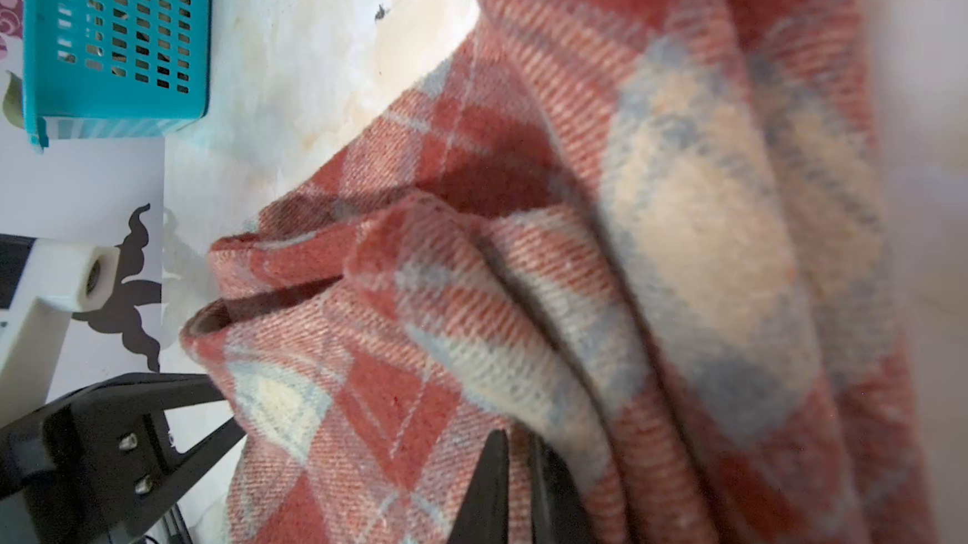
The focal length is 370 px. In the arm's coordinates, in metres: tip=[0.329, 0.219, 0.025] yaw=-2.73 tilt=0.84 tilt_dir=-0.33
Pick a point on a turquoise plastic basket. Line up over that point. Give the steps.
Turquoise plastic basket: pixel (116, 32)
Where the gripper would land: (557, 433)
Error right in the picture ≈ -0.374 m
Error up in the picture ≈ 0.218 m
Picture right, in the arm's axes = (cos(yaw), sin(yaw)) = (cos(-2.73), sin(-2.73)) = (-0.916, -0.400)
Picture up, in the arm's axes = (-sin(yaw), cos(yaw)) = (0.400, -0.916)
Move = error right × picture right + error up × picture up = -0.374 × (-0.916, -0.400) + 0.218 × (0.400, -0.916) = (0.430, -0.050) m
Goal = tip + move = (0.329, 0.219) + (0.430, -0.050) = (0.759, 0.169) m
Length of the move = √(0.430² + (-0.050)²) = 0.433 m
Lined up to begin with (within 0.02 m)? 0.433 ≥ 0.02, so no
